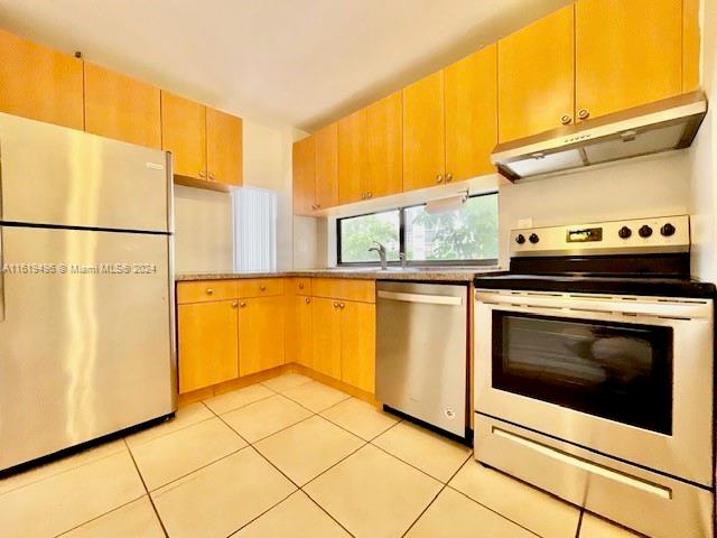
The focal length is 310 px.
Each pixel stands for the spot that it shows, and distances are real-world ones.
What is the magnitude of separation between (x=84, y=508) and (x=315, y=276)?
1.64 m

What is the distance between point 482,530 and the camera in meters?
1.06

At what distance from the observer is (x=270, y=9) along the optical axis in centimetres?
163

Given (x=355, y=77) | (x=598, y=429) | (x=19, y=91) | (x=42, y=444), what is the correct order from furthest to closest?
1. (x=355, y=77)
2. (x=19, y=91)
3. (x=42, y=444)
4. (x=598, y=429)

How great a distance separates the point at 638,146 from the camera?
137 cm

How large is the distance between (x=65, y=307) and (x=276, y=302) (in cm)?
126

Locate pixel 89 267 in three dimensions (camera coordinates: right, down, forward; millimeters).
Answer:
(-1344, -8, 1526)

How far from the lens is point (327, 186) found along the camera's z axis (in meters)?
2.70

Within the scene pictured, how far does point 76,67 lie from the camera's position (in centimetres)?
181

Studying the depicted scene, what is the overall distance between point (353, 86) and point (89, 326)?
2.34 meters

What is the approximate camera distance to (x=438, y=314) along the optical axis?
1.60m

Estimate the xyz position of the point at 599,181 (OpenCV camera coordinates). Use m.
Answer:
(1.25, -0.46, 1.59)

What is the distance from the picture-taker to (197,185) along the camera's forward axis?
2.58 m

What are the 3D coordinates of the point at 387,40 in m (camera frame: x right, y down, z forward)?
(0.18, -1.41, 1.89)

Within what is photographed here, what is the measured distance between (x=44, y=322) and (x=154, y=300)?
1.46 ft

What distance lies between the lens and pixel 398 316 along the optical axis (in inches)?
70.6

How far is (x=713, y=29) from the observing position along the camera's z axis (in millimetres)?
1002

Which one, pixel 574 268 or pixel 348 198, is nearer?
pixel 574 268

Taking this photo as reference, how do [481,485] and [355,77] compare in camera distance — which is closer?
[481,485]

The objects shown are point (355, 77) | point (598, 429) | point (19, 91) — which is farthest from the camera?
point (355, 77)

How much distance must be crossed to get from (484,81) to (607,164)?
781 mm

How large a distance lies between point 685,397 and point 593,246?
810 millimetres

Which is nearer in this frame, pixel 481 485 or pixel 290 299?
pixel 481 485
